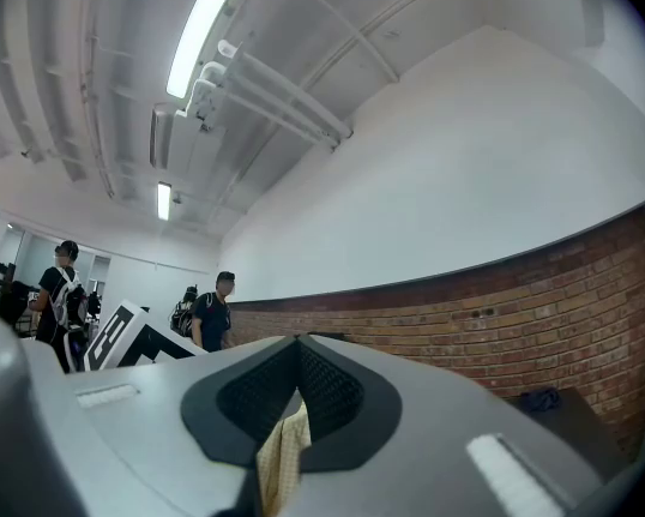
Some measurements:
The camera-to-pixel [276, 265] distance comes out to 204 cm.
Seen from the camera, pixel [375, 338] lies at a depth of 118 cm.
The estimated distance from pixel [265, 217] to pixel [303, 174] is 91 cm.
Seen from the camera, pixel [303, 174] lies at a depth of 196 cm.
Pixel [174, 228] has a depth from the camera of 352 cm.
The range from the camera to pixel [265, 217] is 251 cm.
